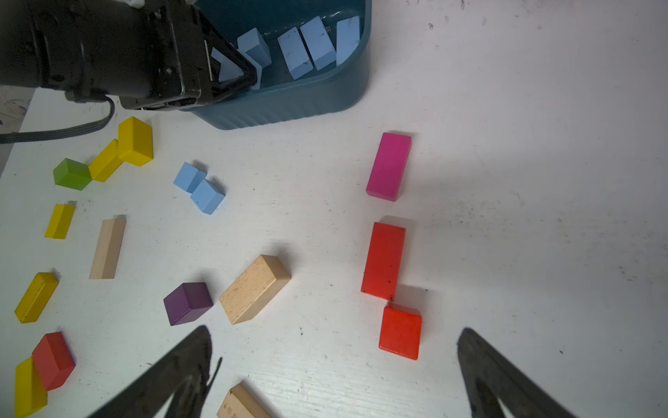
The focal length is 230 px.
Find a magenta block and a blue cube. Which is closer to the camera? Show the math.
Magenta block: pixel (383, 185), depth: about 22.5 cm
Blue cube: pixel (207, 196), depth: about 28.2 cm
Compare the depths: 22.5 < 28.2
Closer: magenta block
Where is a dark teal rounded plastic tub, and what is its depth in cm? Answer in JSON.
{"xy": [328, 90], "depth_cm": 23.3}
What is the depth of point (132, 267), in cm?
31.0
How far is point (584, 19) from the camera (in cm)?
22.3
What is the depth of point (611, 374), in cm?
16.2
